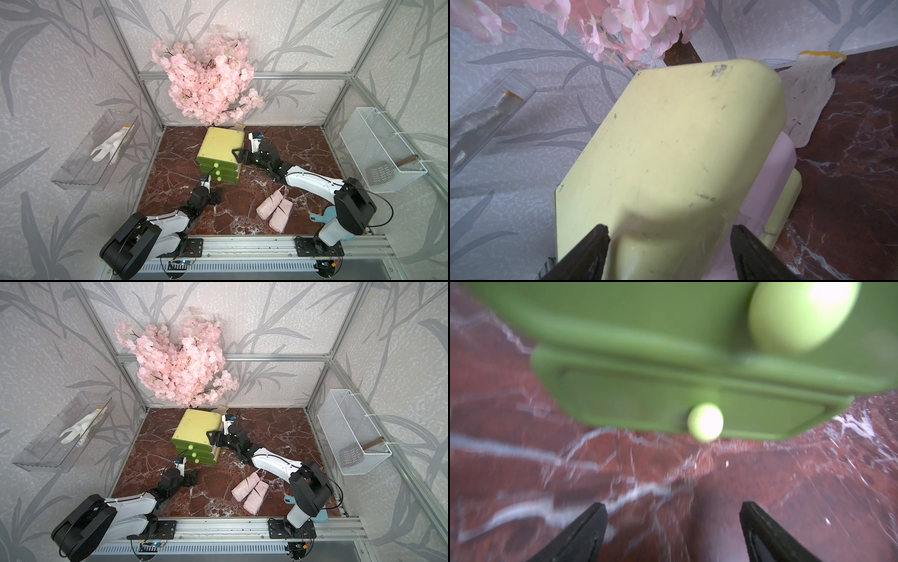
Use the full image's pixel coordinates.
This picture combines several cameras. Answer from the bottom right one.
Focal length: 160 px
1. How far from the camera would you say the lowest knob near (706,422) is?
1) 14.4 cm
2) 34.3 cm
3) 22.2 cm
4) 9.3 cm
4
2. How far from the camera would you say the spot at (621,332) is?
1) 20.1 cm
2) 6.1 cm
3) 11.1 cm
2
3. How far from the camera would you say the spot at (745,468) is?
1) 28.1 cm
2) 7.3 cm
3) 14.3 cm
3
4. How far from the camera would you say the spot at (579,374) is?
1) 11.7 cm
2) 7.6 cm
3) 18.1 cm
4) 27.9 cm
2
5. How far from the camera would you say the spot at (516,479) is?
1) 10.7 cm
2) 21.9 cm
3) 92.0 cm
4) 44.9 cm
1
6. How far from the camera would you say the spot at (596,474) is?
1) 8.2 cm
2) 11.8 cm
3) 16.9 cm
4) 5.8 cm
2
